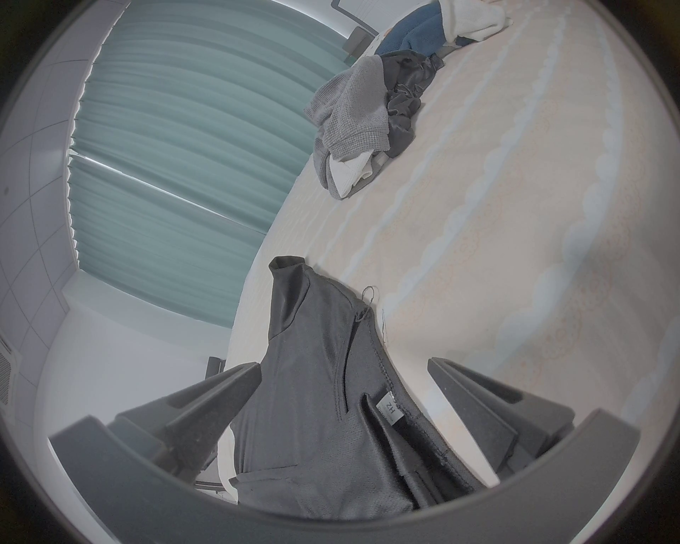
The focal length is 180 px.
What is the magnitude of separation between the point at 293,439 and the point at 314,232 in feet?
1.13

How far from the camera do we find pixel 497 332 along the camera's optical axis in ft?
0.25

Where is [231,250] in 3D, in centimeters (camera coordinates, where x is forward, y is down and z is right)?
(163.0, -20.8, -105.5)

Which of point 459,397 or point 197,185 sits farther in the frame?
point 197,185

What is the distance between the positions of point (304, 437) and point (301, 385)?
62mm

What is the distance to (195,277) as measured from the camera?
1.71 meters

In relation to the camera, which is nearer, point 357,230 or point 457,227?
point 457,227

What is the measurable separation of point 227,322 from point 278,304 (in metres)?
2.58

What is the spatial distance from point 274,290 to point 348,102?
11.74 inches

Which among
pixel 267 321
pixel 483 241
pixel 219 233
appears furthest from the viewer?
pixel 219 233

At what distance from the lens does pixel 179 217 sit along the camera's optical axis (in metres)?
1.28

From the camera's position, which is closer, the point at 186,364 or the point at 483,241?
the point at 483,241

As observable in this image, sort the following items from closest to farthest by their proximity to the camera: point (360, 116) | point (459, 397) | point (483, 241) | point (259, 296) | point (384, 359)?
point (459, 397) < point (483, 241) < point (384, 359) < point (360, 116) < point (259, 296)

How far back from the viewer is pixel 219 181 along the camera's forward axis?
3.955 ft

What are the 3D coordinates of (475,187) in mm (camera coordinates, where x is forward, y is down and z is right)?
(110, -63, 102)

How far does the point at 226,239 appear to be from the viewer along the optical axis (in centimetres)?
153.6

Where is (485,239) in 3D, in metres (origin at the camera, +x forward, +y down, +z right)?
(0.097, -0.021, 0.093)

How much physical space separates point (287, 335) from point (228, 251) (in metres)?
1.71

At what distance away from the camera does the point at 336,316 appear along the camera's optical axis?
0.18 m

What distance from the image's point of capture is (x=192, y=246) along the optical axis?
1.49 meters

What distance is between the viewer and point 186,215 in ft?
4.23

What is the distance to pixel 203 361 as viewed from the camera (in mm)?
1814

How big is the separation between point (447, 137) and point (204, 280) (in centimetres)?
230.0
